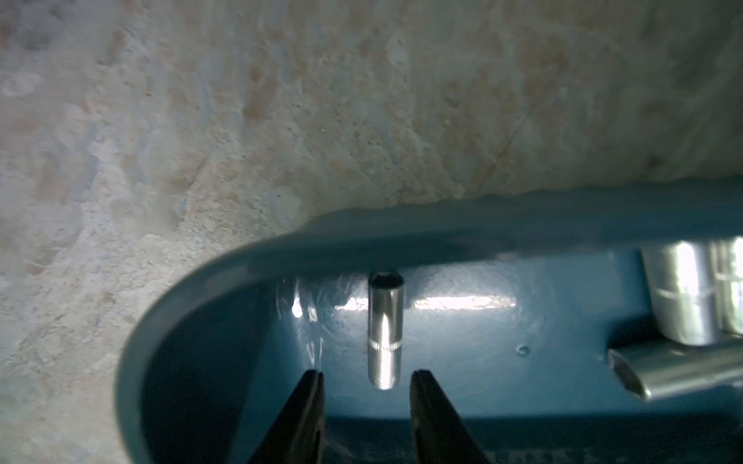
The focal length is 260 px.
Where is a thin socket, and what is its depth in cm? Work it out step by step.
Position in the image: (385, 282)
Edges: (368, 330), (402, 330)
Size in pixels = 402 - 368 = 34 px
True size ≈ 1.5 cm
Distance = focal length × true size / size in pixels = 260 × 1.5 / 34 = 11.5 cm
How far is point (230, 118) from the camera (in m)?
0.099
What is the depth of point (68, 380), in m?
0.148
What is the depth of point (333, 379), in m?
0.133
